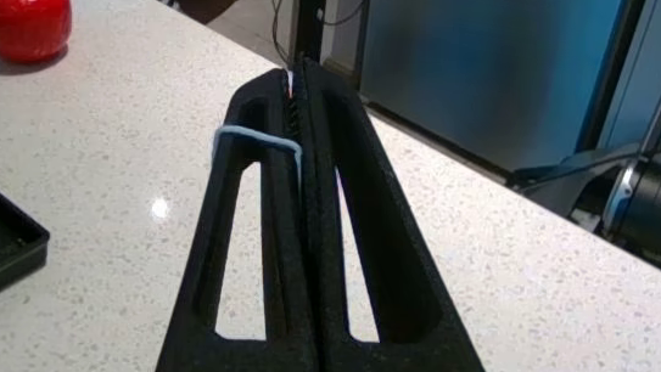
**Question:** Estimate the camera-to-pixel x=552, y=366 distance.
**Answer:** About 42.0 cm.

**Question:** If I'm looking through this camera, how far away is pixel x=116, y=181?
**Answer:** About 50.4 cm.

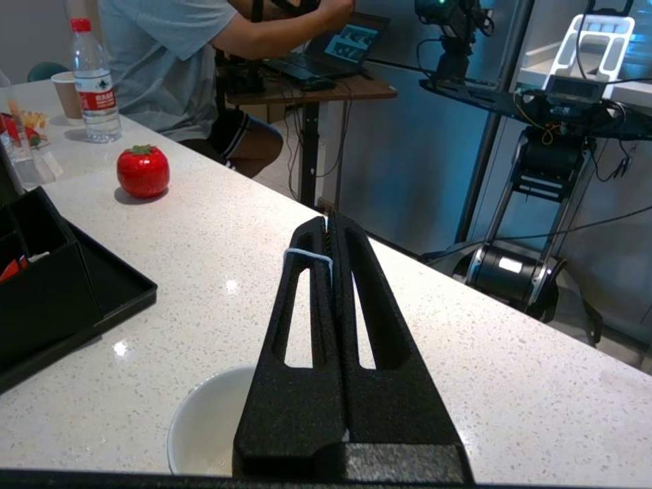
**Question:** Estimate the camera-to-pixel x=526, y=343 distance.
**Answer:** About 43.6 cm.

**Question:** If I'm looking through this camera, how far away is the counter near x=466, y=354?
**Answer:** About 42.0 cm.

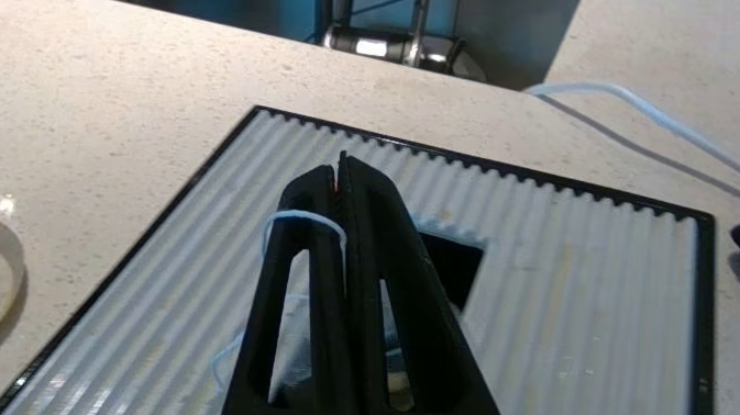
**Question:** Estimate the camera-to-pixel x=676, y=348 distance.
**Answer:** About 15.4 cm.

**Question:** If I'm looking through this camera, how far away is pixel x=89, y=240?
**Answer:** About 38.3 cm.

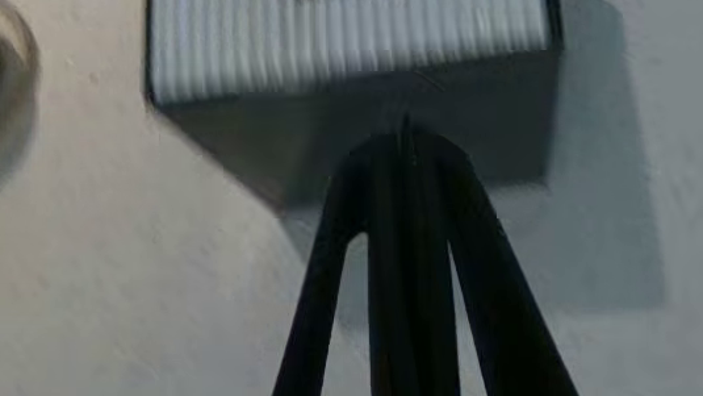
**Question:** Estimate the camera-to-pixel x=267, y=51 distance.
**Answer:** About 26.0 cm.

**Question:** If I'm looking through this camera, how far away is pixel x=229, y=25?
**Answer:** About 26.5 cm.

